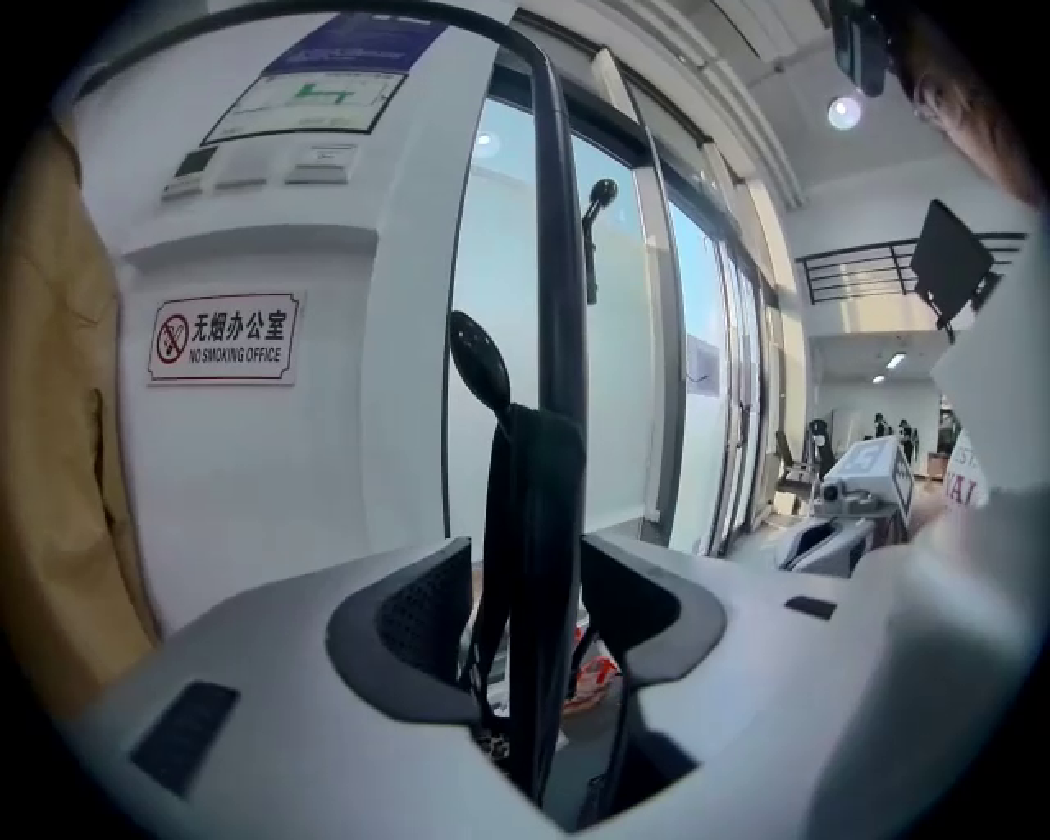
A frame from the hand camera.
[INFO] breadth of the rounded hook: 18 millimetres
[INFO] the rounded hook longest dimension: 49 millimetres
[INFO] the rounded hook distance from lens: 94 millimetres
